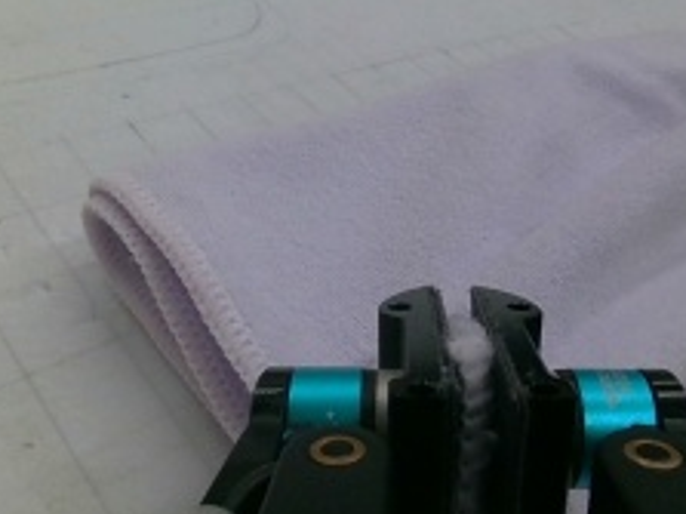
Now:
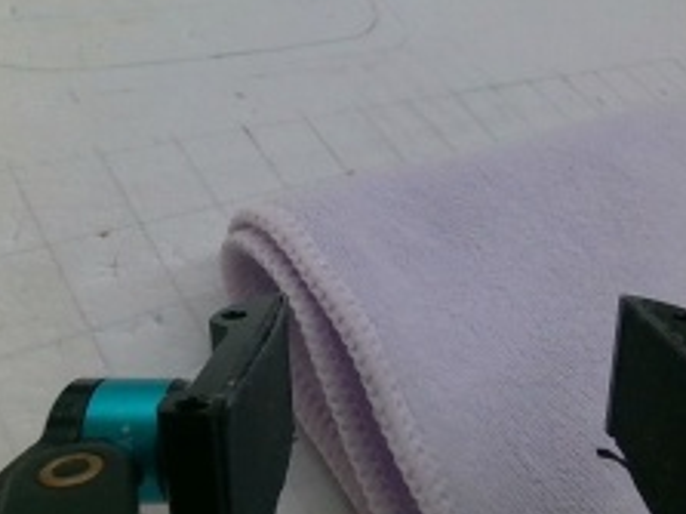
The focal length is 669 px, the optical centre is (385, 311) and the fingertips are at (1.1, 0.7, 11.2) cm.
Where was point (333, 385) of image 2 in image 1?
[172, 313]
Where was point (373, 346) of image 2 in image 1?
[207, 275]
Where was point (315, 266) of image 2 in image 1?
[153, 216]
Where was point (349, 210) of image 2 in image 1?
[191, 170]
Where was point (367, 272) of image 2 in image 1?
[207, 217]
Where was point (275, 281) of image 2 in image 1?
[118, 234]
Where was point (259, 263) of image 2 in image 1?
[105, 221]
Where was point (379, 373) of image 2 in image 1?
[211, 297]
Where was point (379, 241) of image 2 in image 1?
[222, 192]
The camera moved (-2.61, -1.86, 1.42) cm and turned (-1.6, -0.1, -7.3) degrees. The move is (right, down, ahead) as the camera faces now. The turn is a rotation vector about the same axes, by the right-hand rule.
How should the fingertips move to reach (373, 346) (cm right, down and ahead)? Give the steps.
Match in image 1: (207, 275)
Lens distortion: small
Without the rotation = (207, 275) rotated by (1.6, 0.1, 7.3) degrees = (215, 234)
Parallax in x = 215 - 373 = -158 px
Pixels from centre = 215 - 385 = -170 px
Depth = (focal length × move right - pixels from centre × move ahead) / parallax = (669 × (-2.61) - (-170) × 1.42) / (-158) = (-1746.09 - (-241.4)) / (-158) = -1504.69 / (-158) = 9.5 cm
Right of the camera = (x - centre x) × depth / focal length = (373 - 385) × 9.5 / 669 = -0.2 cm
Down from the camera = (y - centre y) × depth / focal length = (346 - 311) × 9.5 / 669 = 0.5 cm
From the fingertips = (right, down, depth) - fingertips = (-0.2, 0.5, 9.5) - (1.1, 0.7, 11.2) = (-1.3, -0.2, -1.7) cm
Between the fingers? yes
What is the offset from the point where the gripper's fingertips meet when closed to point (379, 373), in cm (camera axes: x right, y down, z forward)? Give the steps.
Match in image 1: (211, 297)
Lens distortion: small
Without the rotation = (211, 297) rotated by (1.6, 0.1, 7.3) degrees = (216, 256)
Parallax in x = 216 - 379 = -163 px
Pixels from centre = 216 - 385 = -169 px
Depth = (focal length × move right - pixels from centre × move ahead) / parallax = (669 × (-2.61) - (-169) × 1.42) / (-163) = (-1746.09 - (-239.98)) / (-163) = -1506.11 / (-163) = 9.2 cm
Right of the camera = (x - centre x) × depth / focal length = (379 - 385) × 9.2 / 669 = -0.1 cm
Down from the camera = (y - centre y) × depth / focal length = (373 - 311) × 9.2 / 669 = 0.9 cm
From the fingertips = (right, down, depth) - fingertips = (-0.1, 0.9, 9.2) - (1.1, 0.7, 11.2) = (-1.2, 0.2, -2.0) cm
Between the fingers? yes
